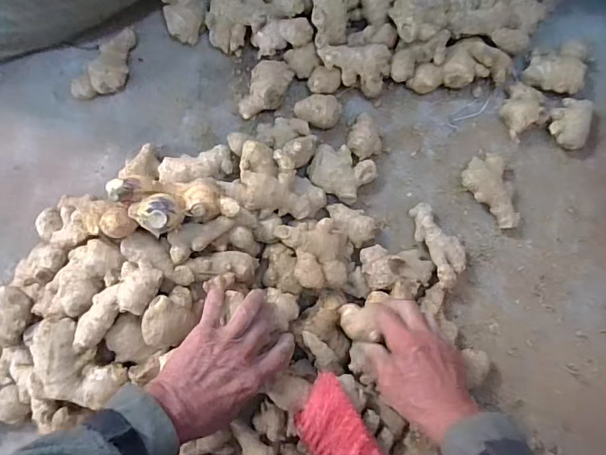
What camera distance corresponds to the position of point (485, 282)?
2.002ft

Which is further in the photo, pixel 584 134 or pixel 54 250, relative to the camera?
pixel 584 134

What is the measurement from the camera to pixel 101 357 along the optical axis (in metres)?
0.524

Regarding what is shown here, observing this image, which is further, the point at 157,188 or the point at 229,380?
the point at 157,188

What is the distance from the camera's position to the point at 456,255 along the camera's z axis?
1.925ft

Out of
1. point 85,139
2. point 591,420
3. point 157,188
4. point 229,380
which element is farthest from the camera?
point 85,139

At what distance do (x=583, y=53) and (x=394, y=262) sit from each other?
1.377 ft

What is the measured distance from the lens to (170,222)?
48.1cm

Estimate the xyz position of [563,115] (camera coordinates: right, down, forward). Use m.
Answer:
(0.366, -0.158, 0.628)

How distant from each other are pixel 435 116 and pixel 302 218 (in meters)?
0.260

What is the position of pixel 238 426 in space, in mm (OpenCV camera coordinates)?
(-82, 251, 564)

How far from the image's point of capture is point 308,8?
62.6 cm

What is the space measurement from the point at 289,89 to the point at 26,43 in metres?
0.386

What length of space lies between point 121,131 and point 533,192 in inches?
23.59

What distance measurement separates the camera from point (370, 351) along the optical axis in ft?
1.595

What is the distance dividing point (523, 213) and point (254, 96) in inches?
16.24

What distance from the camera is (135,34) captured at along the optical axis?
68.4 cm

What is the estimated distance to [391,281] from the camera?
1.847 feet

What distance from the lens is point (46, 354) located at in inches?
19.30

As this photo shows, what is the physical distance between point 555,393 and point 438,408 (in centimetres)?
28.6

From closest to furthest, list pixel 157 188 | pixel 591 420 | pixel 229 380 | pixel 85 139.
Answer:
1. pixel 229 380
2. pixel 157 188
3. pixel 591 420
4. pixel 85 139

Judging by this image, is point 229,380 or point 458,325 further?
point 458,325

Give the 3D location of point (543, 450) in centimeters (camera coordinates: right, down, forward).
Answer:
(31.0, 28.8, 57.7)
